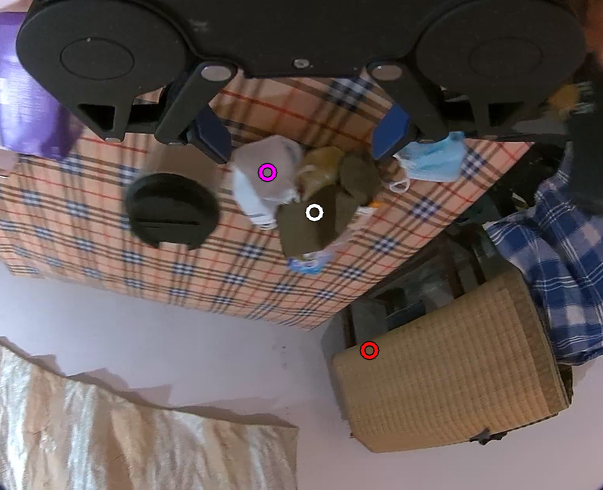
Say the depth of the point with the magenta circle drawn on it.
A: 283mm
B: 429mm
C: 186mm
A: 283mm
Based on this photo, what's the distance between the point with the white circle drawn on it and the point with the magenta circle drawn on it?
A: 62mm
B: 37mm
A: 62mm
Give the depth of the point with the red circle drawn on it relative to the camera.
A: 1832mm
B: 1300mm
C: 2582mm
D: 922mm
D: 922mm
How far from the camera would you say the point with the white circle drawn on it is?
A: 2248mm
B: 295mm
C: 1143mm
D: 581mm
B: 295mm
